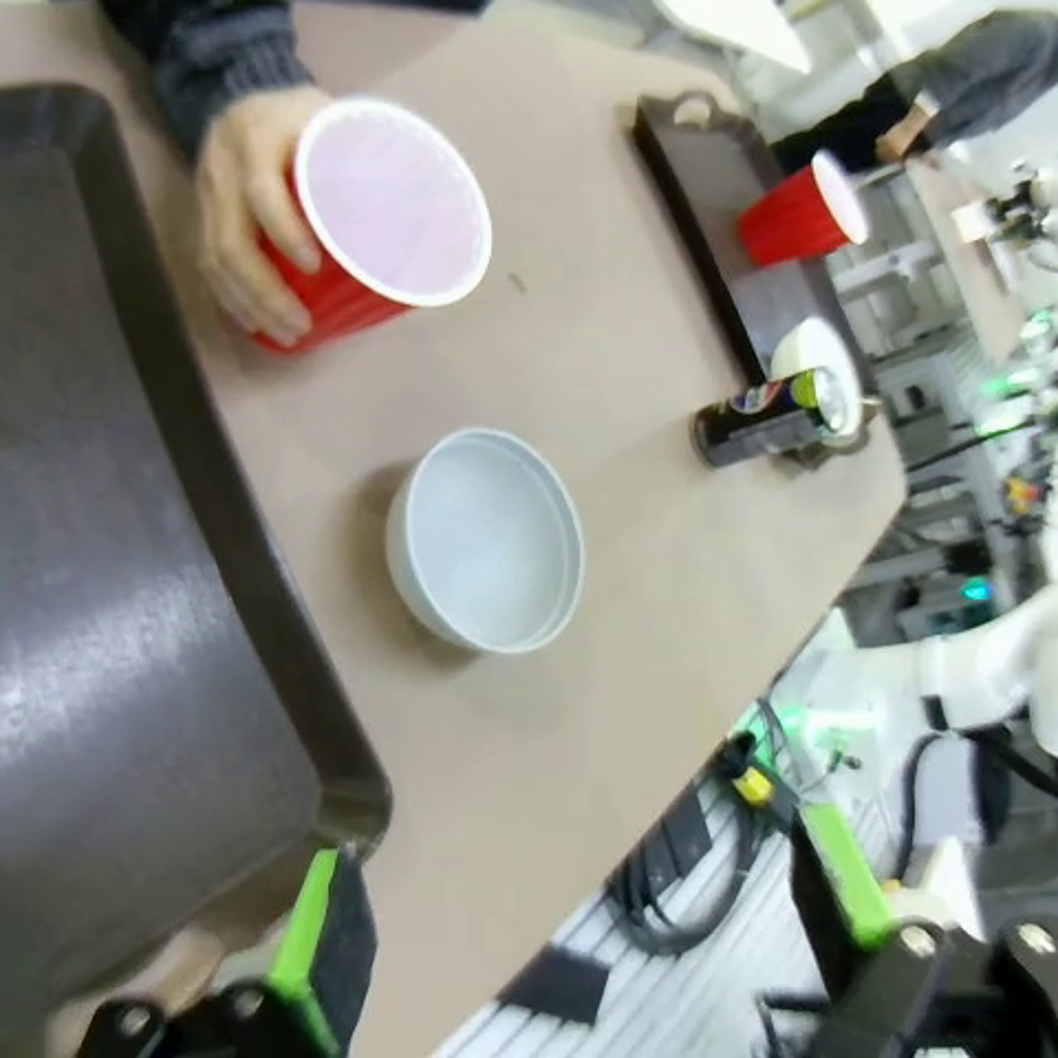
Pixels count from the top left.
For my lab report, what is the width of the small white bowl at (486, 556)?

Roughly 0.114 m.

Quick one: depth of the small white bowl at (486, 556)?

It's 0.429 m away.

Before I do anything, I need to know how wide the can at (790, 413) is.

roughly 0.055 m

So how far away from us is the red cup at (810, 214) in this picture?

It's roughly 0.671 m from the lens.

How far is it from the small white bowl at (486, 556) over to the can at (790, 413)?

Approximately 0.262 m.

